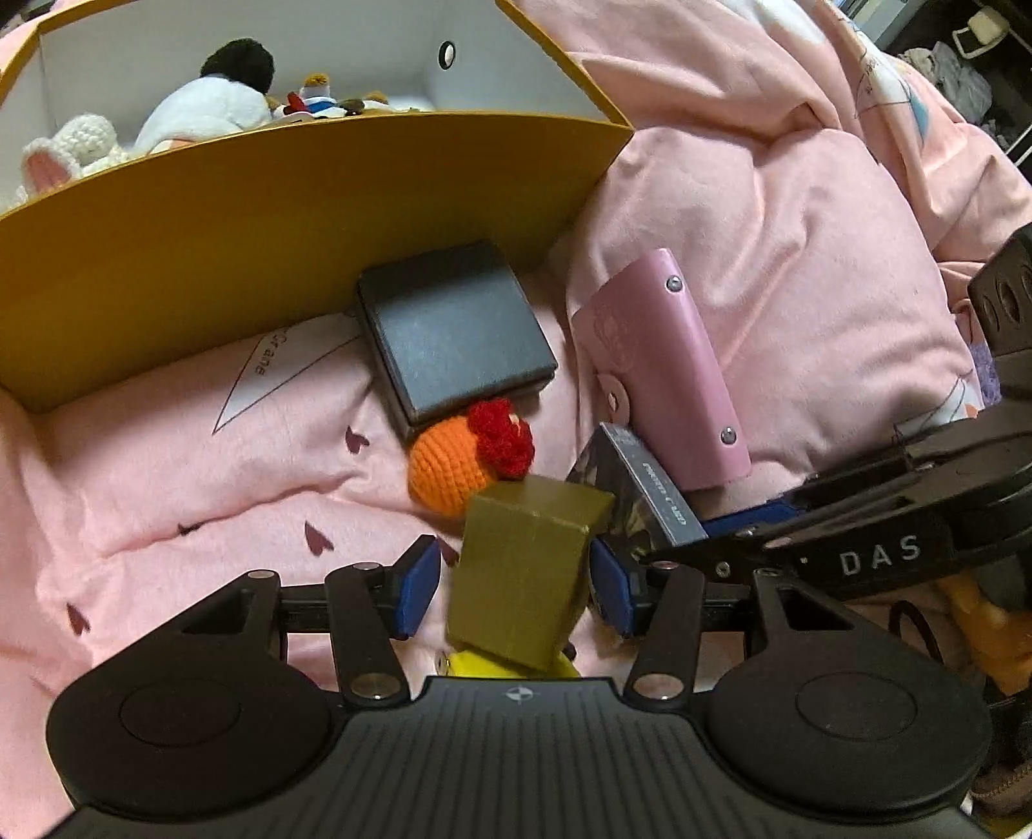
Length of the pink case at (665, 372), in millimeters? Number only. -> 98
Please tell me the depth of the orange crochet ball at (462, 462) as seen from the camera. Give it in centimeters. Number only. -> 18.8
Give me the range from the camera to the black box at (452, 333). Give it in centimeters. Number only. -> 20.5
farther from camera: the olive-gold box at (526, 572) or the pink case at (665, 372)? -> pink case
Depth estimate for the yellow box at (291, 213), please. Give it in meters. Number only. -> 0.146
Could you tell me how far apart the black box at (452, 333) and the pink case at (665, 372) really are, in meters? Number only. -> 0.092
